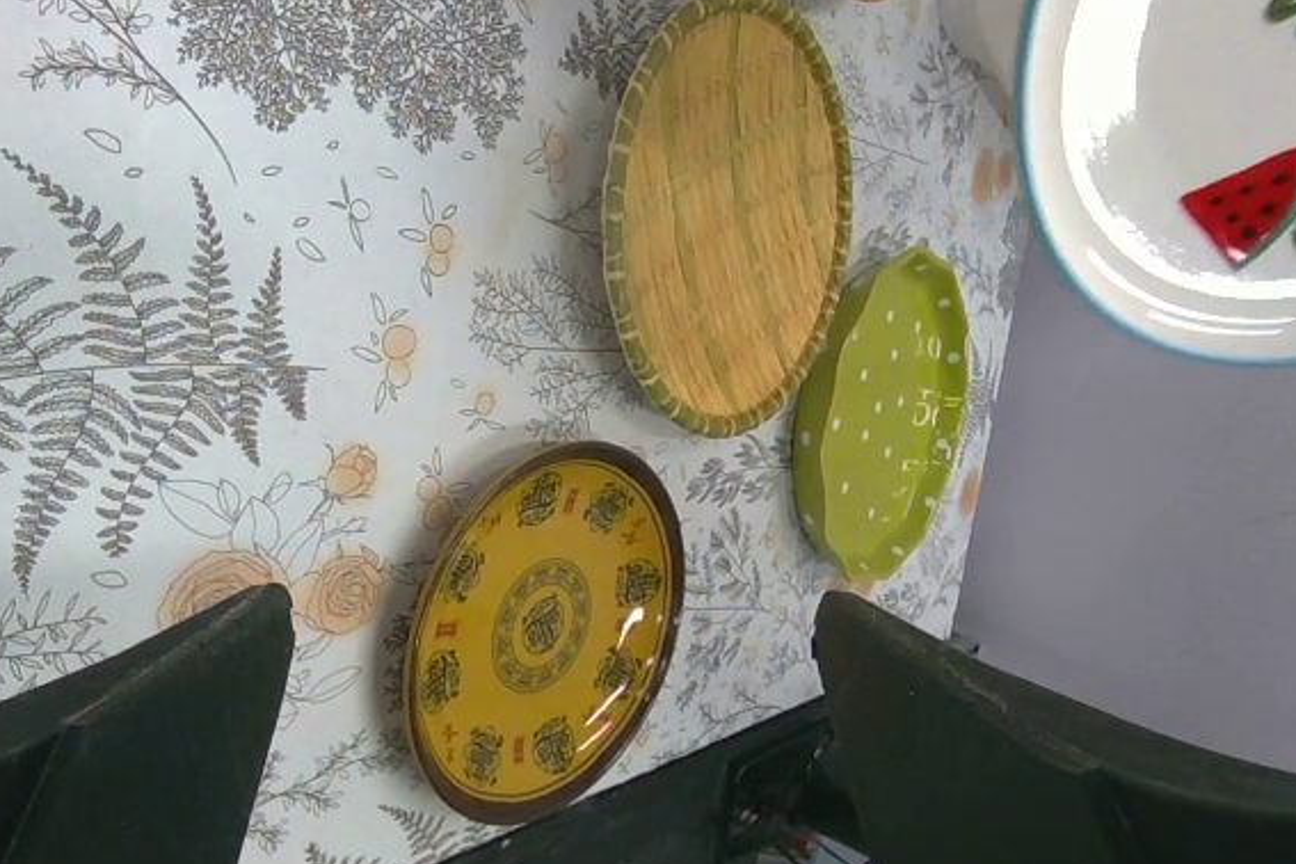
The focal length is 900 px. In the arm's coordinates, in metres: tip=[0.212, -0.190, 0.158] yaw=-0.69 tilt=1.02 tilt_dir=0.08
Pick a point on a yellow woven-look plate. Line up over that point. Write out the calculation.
Yellow woven-look plate: at (728, 186)
Where the gripper would land: (162, 485)
Offset right in the picture ≈ 0.245 m
Offset up in the picture ≈ 0.093 m
Picture right, in the arm's axes = (cos(yaw), sin(yaw)) = (cos(-0.69), sin(-0.69)) = (0.771, -0.637)
Picture up, in the arm's axes = (-sin(yaw), cos(yaw)) = (0.637, 0.771)
Move = offset right × picture right + offset up × picture up = 0.245 × (0.771, -0.637) + 0.093 × (0.637, 0.771) = (0.248, -0.084) m
New position = tip + move = (0.212, -0.190) + (0.248, -0.084) = (0.460, -0.274) m
Length of the move = √(0.248² + (-0.084)²) = 0.262 m
Lined up before the move (within 0.02 m)? 0.262 ≥ 0.02, so no
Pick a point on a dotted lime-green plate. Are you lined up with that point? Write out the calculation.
Dotted lime-green plate: at (881, 403)
Where the gripper would land: (162, 485)
Offset right in the picture ≈ 0.421 m
Offset up in the picture ≈ -0.017 m, after correcting for the viewing angle (in raw pixels, the point is above the landing spot)
Picture right, in the arm's axes = (cos(yaw), sin(yaw)) = (cos(-0.69), sin(-0.69)) = (0.771, -0.637)
Picture up, in the arm's axes = (-sin(yaw), cos(yaw)) = (0.637, 0.771)
Move = offset right × picture right + offset up × picture up = 0.421 × (0.771, -0.637) + (-0.017) × (0.637, 0.771) = (0.314, -0.281) m
New position = tip + move = (0.212, -0.190) + (0.314, -0.281) = (0.526, -0.471) m
Length of the move = √(0.314² + (-0.281)²) = 0.421 m
Lined up (within 0.02 m)? 0.421 ≥ 0.02, so no
